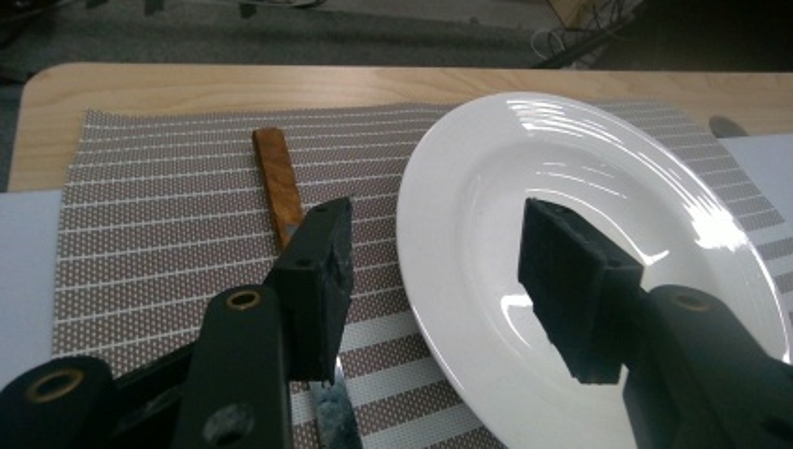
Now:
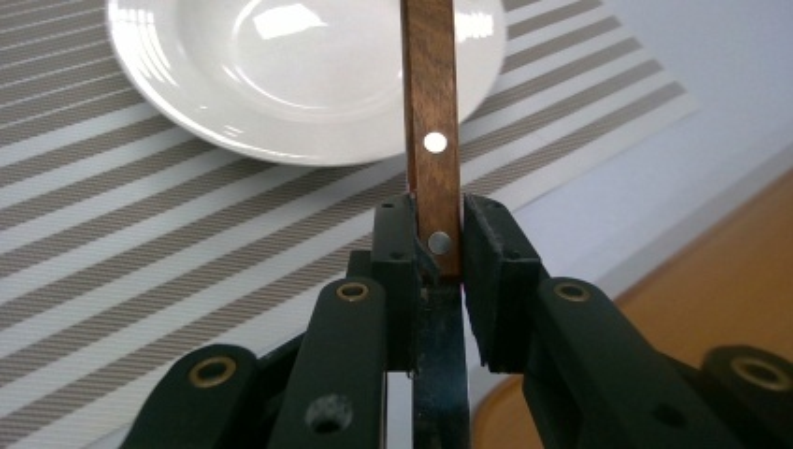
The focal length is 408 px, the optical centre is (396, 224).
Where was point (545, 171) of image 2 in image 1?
out of view
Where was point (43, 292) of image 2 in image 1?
out of view
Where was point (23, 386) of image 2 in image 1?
out of view
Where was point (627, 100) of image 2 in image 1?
out of view
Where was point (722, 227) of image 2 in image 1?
out of view
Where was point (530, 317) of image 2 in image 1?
on the gripper
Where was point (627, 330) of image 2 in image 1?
on the gripper
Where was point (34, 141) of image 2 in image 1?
hidden
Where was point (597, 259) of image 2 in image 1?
out of view
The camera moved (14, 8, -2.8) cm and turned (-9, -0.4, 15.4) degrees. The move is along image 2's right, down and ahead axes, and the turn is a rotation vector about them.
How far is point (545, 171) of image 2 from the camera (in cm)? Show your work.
In image 1: out of view, so can't triangulate
Depth by eye ≈ 23.9 cm
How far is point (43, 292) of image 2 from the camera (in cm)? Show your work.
In image 1: out of view, so can't triangulate
Depth by eye ≈ 17.6 cm
